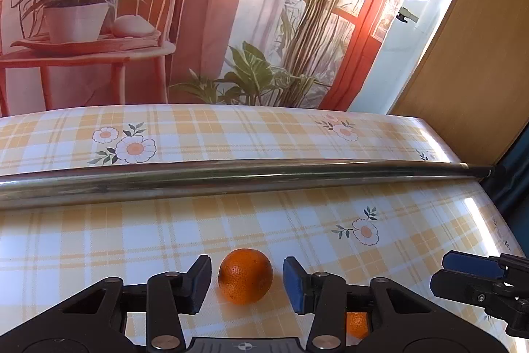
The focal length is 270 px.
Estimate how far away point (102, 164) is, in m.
0.214
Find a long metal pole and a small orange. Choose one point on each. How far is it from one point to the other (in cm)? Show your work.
Long metal pole: pixel (187, 178), depth ≈ 19.9 cm
Small orange: pixel (245, 273), depth ≈ 15.3 cm
Gap in the image plane ≈ 7.2 cm
Depth gap = 19.9 − 15.3 = 4.6 cm
Straight-line distance = √(gap in the image plane² + depth gap²) = √(7.2² + 4.6²) = 8.5 cm
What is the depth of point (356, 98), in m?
0.713
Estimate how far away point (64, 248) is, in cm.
15.8
